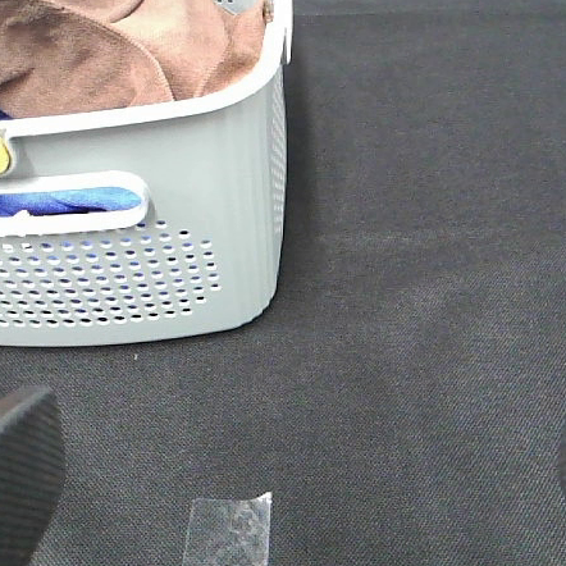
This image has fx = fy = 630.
<question>For a grab at the centre of this view, which way should the robot correct to get the blue cloth at x=97, y=199, left or right?</question>
<answer>left</answer>
<question>If a marble started at the blue cloth at x=97, y=199 and rolled straight toward the left edge of the photo, would it cross the photo's centre line?</question>
<answer>no</answer>
